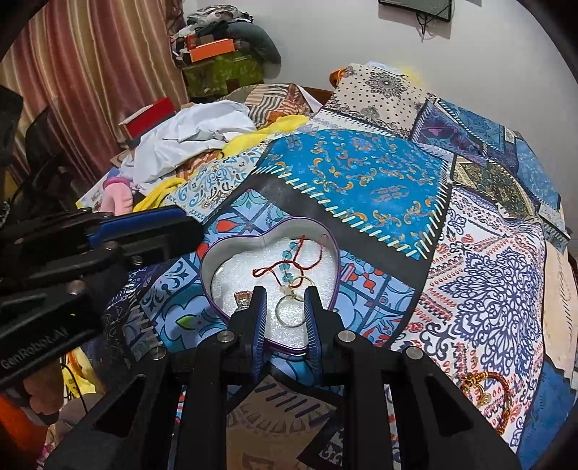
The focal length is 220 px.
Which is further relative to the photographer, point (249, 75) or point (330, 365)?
point (249, 75)

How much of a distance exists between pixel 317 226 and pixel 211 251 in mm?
83

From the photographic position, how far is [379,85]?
1.364 ft

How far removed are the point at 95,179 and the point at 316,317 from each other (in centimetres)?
180.7

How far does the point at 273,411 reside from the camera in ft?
0.339

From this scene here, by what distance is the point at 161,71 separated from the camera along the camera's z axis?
110.0 cm

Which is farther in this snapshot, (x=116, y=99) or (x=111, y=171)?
(x=116, y=99)

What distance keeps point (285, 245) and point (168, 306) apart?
112 mm

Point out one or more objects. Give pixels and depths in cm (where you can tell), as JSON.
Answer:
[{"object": "gold wire ring", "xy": [289, 313]}, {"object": "blue patchwork quilt", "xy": [361, 174], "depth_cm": 24.2}, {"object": "small ornate silver ring", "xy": [243, 300]}]

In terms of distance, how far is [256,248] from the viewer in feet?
0.564

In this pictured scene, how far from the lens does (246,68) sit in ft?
3.968

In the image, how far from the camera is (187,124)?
0.632 meters

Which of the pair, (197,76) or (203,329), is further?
(197,76)

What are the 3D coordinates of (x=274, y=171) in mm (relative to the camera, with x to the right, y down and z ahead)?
(-7, -74, 236)

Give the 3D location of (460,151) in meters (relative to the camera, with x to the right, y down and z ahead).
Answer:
(0.441, -0.217, 0.387)

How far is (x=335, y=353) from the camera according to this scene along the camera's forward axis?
0.073 metres

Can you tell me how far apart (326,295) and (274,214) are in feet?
0.334

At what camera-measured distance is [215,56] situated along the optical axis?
998mm
